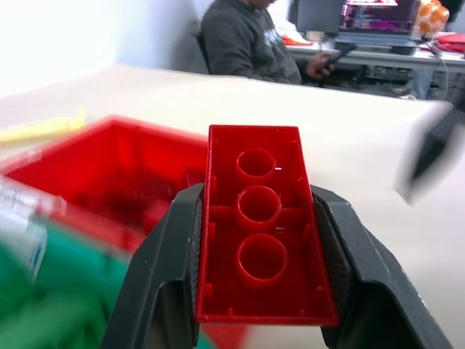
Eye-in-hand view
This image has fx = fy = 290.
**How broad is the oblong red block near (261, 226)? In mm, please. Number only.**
31

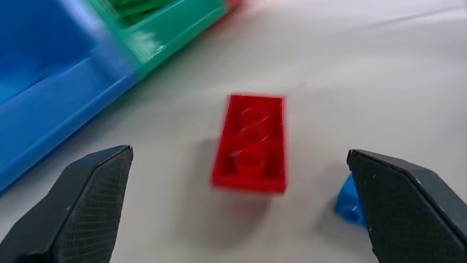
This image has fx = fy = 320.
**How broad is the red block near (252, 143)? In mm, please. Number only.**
30

